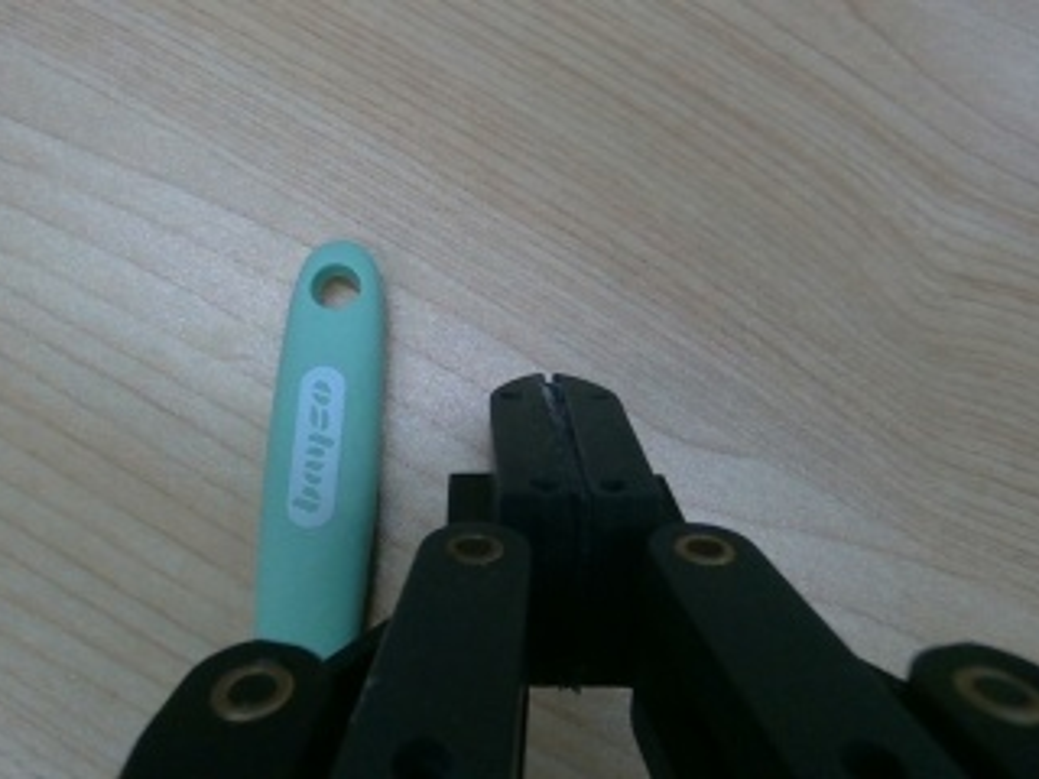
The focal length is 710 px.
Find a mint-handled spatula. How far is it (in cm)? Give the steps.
Position in the image: (326, 446)
Endpoints: (267, 443), (377, 453)
Size in pixels = sqrt((377 - 267)^2 + (453 - 443)^2) = 110 px
Physical size: about 1.7 cm
Distance = focal length * physical size / size in pixels = 710 * 1.7 / 110 = 11.0 cm
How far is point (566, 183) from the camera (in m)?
0.127
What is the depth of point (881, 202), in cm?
12.8
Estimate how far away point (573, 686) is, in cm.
7.8
